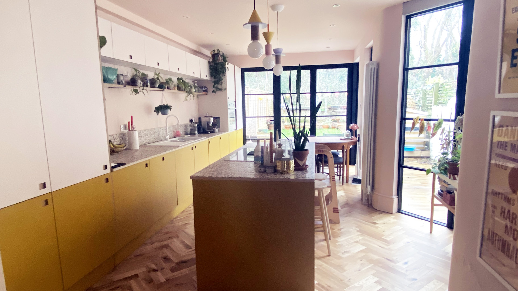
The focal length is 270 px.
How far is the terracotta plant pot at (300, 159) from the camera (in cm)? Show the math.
Edges: (304, 149), (304, 170)
True span ≈ 16.4 cm
Span in the image = 170 - 149 = 21 px
Distance from the camera = focal length * true span / span in the image = 270 * 16.4 / 21 = 210.9 cm
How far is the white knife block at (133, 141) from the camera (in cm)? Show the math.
Edges: (132, 130), (133, 149)
True span ≈ 23.7 cm
Span in the image = sqrt((133 - 132)^2 + (149 - 130)^2) = 19 px
Distance from the camera = focal length * true span / span in the image = 270 * 23.7 / 19 = 336.8 cm
